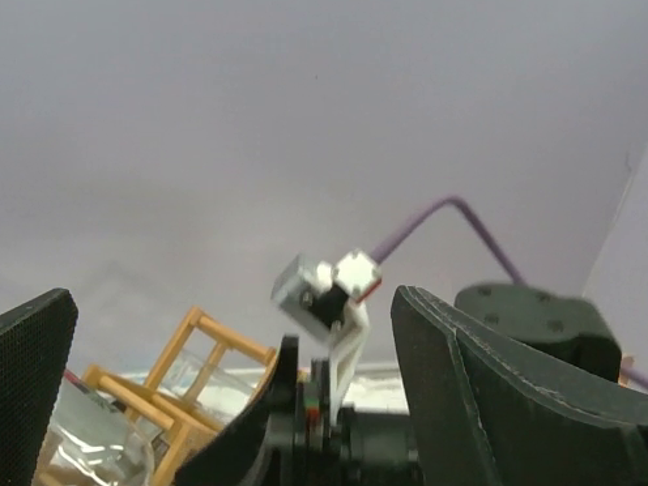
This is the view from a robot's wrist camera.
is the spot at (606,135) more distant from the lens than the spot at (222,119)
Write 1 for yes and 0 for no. 1
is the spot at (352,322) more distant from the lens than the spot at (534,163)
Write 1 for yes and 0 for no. 0
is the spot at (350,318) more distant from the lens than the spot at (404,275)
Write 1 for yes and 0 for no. 0
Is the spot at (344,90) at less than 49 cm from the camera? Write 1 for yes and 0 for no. 0
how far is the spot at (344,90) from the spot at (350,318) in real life 57.5 cm
